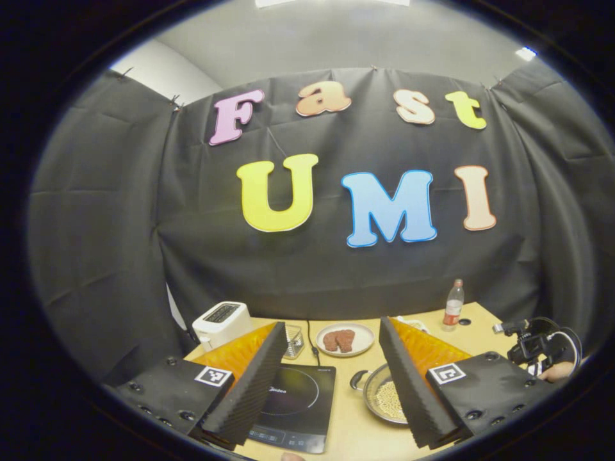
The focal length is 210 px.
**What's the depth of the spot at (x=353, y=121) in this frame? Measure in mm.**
776 mm.

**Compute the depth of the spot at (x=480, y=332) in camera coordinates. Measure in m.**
Close to 0.471 m.

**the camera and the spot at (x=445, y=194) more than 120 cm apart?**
No.

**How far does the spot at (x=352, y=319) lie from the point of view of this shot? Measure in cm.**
Close to 85.8 cm.

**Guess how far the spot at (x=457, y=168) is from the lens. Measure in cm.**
69.8 cm or so.

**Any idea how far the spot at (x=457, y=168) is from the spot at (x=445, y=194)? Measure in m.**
Approximately 0.165 m.

